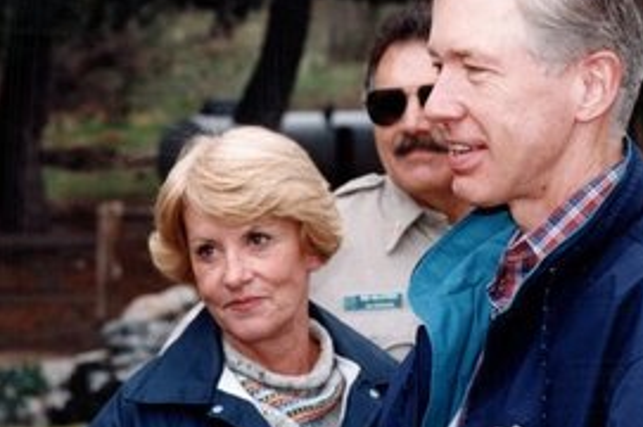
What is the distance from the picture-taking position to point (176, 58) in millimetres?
8964

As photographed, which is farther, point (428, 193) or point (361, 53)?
point (361, 53)

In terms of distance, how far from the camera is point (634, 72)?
2.74m

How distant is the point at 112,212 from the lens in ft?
29.6

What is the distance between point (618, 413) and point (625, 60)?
0.48 m

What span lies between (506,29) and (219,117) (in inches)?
254

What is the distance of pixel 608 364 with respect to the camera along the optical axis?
252 cm

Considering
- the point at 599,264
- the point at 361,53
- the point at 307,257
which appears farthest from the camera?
the point at 361,53

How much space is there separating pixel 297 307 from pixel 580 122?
1.13 meters

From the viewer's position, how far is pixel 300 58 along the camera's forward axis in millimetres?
9043

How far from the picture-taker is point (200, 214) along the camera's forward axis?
3739 mm

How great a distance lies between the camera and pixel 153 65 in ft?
29.3

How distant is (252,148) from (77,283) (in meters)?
5.38

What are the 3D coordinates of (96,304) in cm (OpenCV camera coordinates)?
(-94, 38, 913)

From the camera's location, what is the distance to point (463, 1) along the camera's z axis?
107 inches

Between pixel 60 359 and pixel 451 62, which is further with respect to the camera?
pixel 60 359

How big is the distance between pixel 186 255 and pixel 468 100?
1233 mm

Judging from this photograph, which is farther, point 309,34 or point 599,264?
point 309,34

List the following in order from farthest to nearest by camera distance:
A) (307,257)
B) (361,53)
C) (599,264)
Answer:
(361,53) > (307,257) > (599,264)

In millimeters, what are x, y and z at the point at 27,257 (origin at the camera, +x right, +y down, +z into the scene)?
(-1212, 180, 9045)

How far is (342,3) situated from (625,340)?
21.9 feet

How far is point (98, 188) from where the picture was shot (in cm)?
895

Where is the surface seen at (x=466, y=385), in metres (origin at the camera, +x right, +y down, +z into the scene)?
(0.18, 0.21, 2.76)
